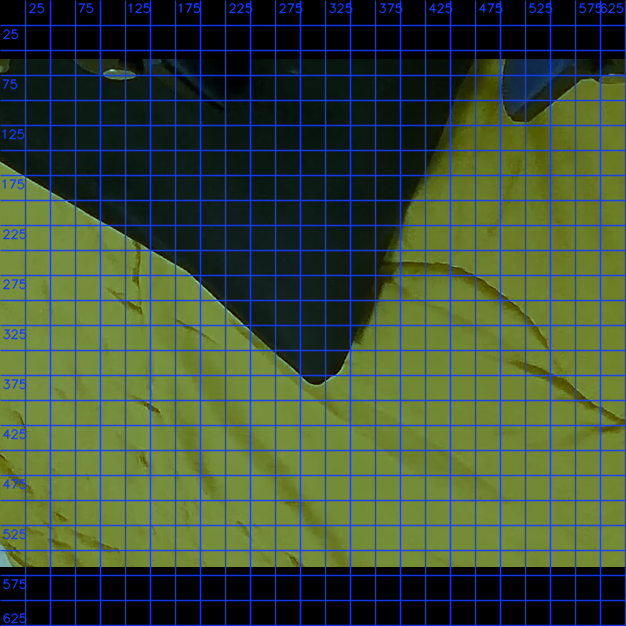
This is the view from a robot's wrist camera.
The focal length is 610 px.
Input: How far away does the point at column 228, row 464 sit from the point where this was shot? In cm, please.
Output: It's roughly 39.8 cm from the lens.
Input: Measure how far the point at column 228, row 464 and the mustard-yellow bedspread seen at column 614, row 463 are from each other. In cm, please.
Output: Close to 25.9 cm.
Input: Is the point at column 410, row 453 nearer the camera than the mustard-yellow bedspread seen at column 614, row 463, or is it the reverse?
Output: the mustard-yellow bedspread seen at column 614, row 463
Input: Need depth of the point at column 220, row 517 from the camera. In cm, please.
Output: Its depth is about 50.3 cm.
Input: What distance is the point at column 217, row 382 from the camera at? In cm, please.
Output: Close to 33.0 cm.
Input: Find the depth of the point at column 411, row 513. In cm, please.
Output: 30.8 cm.
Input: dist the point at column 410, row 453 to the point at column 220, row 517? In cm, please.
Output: It comes to 28.7 cm.
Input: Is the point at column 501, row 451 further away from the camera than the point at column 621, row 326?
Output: Yes.
